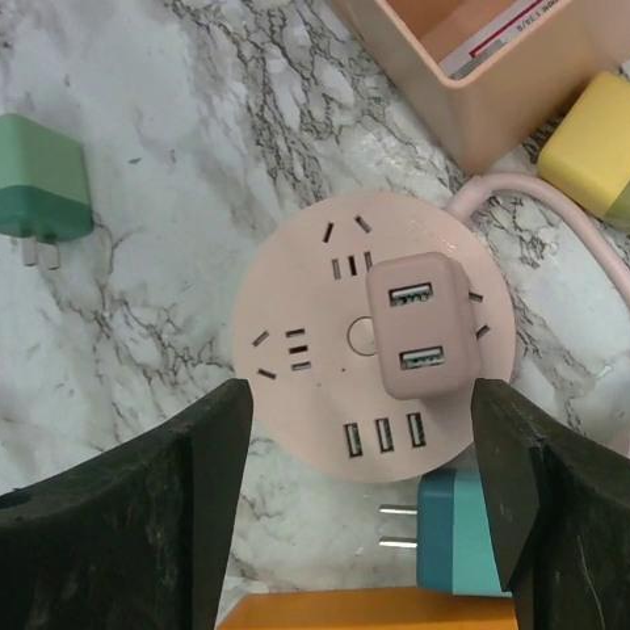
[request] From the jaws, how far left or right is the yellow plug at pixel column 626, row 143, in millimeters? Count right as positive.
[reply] 90
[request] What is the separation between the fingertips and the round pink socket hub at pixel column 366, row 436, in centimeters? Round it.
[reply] 6
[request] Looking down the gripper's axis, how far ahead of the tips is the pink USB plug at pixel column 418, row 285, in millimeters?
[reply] 28
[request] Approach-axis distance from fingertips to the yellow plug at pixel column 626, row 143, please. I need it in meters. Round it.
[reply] 0.09
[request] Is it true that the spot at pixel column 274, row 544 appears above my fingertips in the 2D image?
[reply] Nope.
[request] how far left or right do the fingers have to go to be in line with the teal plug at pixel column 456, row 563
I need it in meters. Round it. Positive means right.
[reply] 0.03
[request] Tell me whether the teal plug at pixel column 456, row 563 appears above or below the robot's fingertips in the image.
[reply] Below.
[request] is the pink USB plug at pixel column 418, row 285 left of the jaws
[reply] Nope.
